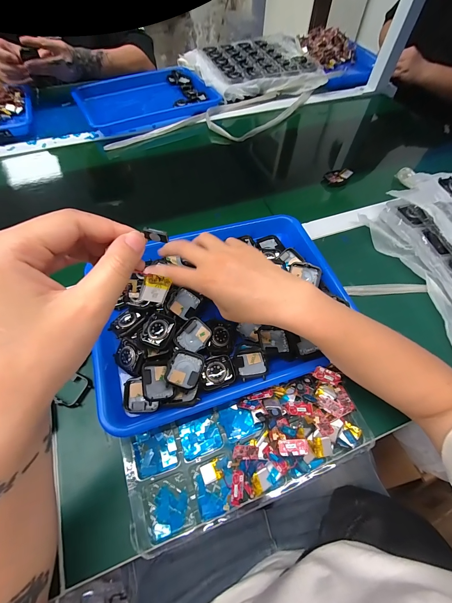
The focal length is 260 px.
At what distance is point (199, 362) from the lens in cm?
29.9

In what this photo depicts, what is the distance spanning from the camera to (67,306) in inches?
4.96

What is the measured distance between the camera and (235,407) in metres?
0.31

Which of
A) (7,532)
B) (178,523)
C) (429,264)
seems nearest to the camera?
(7,532)

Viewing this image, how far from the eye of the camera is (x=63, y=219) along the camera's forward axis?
0.13 meters

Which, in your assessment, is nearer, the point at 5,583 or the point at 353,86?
the point at 5,583

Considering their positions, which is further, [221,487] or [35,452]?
[221,487]

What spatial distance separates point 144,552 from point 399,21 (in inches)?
42.72

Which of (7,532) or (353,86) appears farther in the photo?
(353,86)

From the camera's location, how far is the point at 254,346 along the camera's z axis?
12.96 inches

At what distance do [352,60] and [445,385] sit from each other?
3.320ft

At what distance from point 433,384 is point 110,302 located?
0.29 meters

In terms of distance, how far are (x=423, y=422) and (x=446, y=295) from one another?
0.679 ft

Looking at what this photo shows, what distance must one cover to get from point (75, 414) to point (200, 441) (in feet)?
0.49

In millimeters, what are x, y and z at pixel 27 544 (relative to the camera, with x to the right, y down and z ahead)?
(-127, 156, 169)

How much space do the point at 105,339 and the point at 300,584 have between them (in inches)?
12.53

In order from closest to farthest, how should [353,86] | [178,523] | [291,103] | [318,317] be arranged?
[318,317] → [178,523] → [291,103] → [353,86]

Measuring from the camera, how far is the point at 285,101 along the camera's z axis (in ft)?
2.19

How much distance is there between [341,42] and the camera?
0.82 meters

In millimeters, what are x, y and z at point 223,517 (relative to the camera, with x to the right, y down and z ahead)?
(-2, 211, 258)

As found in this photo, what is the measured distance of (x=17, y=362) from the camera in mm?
115

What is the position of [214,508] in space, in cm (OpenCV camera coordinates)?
(-1.2, 20.7, 26.4)

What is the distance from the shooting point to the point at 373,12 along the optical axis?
3.935 feet
